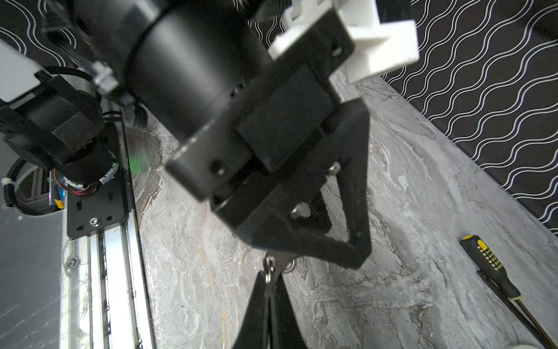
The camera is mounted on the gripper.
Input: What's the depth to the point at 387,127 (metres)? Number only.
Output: 0.512
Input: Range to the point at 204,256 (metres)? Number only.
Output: 0.286
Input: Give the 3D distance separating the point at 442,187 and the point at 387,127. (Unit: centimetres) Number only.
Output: 17.3
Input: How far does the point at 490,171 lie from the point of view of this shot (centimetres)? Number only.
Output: 51.3
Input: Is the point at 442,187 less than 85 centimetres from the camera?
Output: Yes.
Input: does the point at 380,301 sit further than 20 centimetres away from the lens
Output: Yes.
